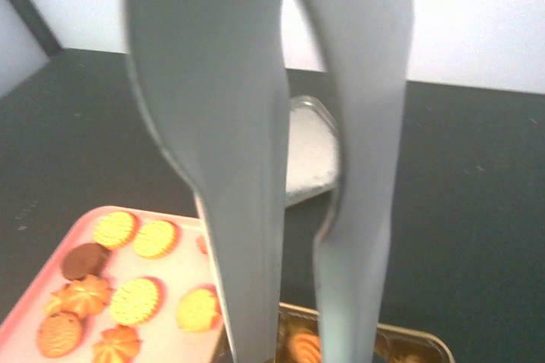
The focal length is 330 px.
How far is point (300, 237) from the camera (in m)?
0.374
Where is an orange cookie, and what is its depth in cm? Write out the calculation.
Location: (58, 336)
Opposite edges: (37, 334), (82, 334)
Span in pixels = 82 - 37 = 45 px
Physical span ≈ 4.4 cm
Distance = focal length * physical span / span in pixels = 330 * 4.4 / 45 = 32.3 cm
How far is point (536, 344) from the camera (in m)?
0.289
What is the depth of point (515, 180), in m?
0.406
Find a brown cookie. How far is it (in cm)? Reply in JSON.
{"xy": [85, 260], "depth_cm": 35.2}
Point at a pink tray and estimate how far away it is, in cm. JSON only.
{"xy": [172, 345], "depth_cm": 30.7}
